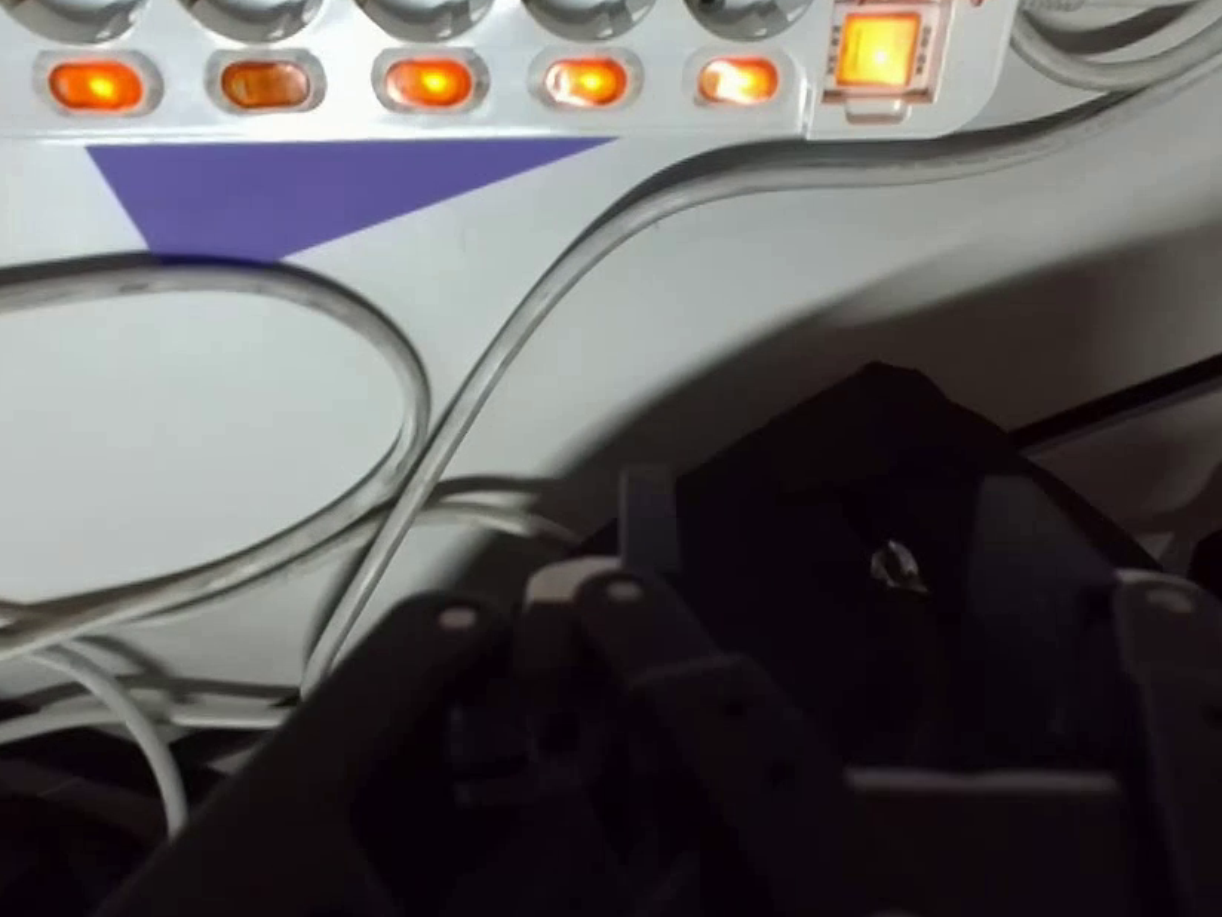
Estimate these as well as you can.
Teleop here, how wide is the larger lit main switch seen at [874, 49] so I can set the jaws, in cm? roughly 2.2 centimetres
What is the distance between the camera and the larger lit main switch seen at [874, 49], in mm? roughly 298 millimetres
